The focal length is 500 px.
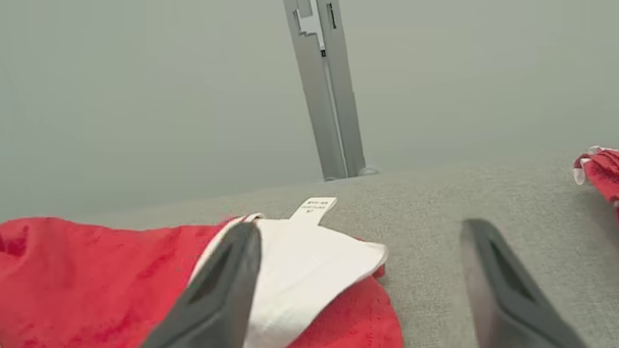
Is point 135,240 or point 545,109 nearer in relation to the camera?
point 135,240

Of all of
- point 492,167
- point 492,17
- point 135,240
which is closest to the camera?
point 135,240

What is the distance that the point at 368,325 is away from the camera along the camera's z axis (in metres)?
0.253

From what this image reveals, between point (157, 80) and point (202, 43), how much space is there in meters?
0.086

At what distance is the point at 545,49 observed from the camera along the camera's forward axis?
62.1 cm

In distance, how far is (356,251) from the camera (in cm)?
27.1

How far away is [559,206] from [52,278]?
0.342 meters

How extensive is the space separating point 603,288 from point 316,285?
17.0 cm

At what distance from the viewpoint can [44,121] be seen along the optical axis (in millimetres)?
767

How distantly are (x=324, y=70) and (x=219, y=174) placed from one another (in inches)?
9.04

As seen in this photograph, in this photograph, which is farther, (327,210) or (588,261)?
(327,210)

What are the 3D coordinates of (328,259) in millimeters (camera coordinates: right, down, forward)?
(10, 46, 269)

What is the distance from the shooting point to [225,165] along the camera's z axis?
2.515 feet

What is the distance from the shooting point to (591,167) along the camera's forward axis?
1.112ft

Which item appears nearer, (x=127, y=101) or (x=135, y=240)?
(x=135, y=240)

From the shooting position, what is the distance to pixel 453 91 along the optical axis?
0.668 metres

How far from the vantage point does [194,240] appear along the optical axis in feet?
1.104

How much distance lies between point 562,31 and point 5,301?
630mm

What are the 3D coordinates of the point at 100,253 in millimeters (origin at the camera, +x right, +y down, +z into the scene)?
(-128, 49, 315)

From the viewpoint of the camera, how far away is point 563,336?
0.075m

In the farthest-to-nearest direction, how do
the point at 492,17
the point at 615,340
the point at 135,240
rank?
the point at 492,17
the point at 135,240
the point at 615,340

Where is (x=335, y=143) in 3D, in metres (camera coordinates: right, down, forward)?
(0.038, -0.043, 0.724)

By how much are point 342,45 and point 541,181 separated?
1.137ft
